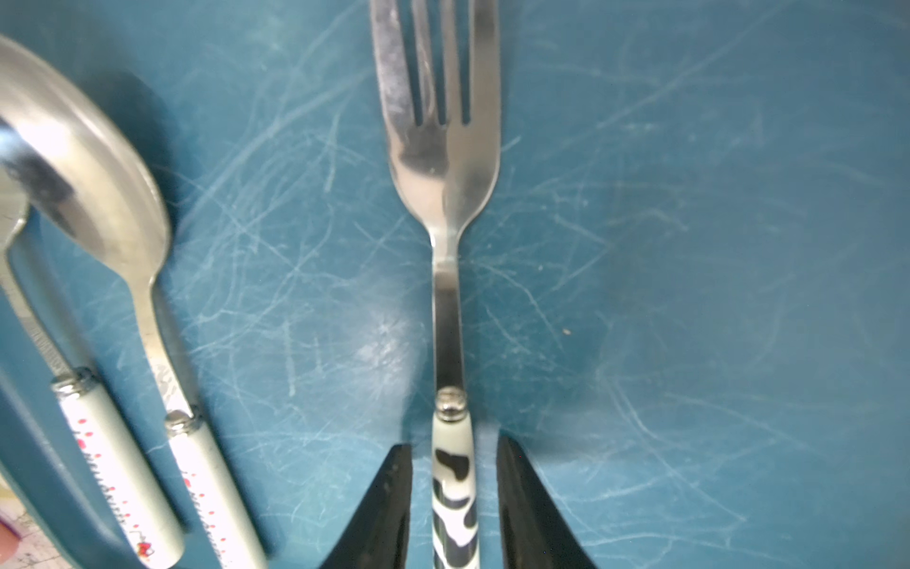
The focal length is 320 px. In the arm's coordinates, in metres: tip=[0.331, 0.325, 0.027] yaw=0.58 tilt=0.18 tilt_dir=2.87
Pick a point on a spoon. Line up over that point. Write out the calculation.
Spoon: pixel (90, 186)
Spot straight below the gripper: (452, 461)
Error right in the picture ≈ -0.092 m
Error up in the picture ≈ 0.073 m
Picture right, in the arm's axes = (cos(yaw), sin(yaw)) = (cos(0.58), sin(0.58)) = (0.836, 0.548)
Picture up, in the arm's axes = (-sin(yaw), cos(yaw)) = (-0.548, 0.836)
Move = error right × picture right + error up × picture up = -0.092 × (0.836, 0.548) + 0.073 × (-0.548, 0.836) = (-0.117, 0.011) m
Goal = tip + move = (0.331, 0.325) + (-0.117, 0.011) = (0.214, 0.336) m
Distance to move = √((-0.117)² + 0.011²) = 0.118 m
Lined up before moving (within 0.02 m)? 0.118 ≥ 0.02, so no
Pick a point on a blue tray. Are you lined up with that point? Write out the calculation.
Blue tray: pixel (687, 261)
Spot straight below the gripper: (452, 461)
Error right in the picture ≈ 0.056 m
Error up in the picture ≈ 0.058 m
Picture right, in the arm's axes = (cos(yaw), sin(yaw)) = (cos(0.58), sin(0.58)) = (0.836, 0.548)
Picture up, in the arm's axes = (-sin(yaw), cos(yaw)) = (-0.548, 0.836)
Move = error right × picture right + error up × picture up = 0.056 × (0.836, 0.548) + 0.058 × (-0.548, 0.836) = (0.015, 0.079) m
Goal = tip + move = (0.331, 0.325) + (0.015, 0.079) = (0.346, 0.404) m
Distance to move = √(0.015² + 0.079²) = 0.080 m
Lined up (within 0.02 m)? 0.080 ≥ 0.02, so no
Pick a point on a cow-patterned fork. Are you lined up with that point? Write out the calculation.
Cow-patterned fork: pixel (443, 155)
Spot straight below the gripper: (452, 461)
Error right in the picture ≈ -0.002 m
Error up in the picture ≈ 0.080 m
Picture right, in the arm's axes = (cos(yaw), sin(yaw)) = (cos(0.58), sin(0.58)) = (0.836, 0.548)
Picture up, in the arm's axes = (-sin(yaw), cos(yaw)) = (-0.548, 0.836)
Move = error right × picture right + error up × picture up = -0.002 × (0.836, 0.548) + 0.080 × (-0.548, 0.836) = (-0.046, 0.066) m
Goal = tip + move = (0.331, 0.325) + (-0.046, 0.066) = (0.285, 0.391) m
Distance to move = √((-0.046)² + 0.066²) = 0.080 m
Lined up (within 0.02 m)? 0.080 ≥ 0.02, so no
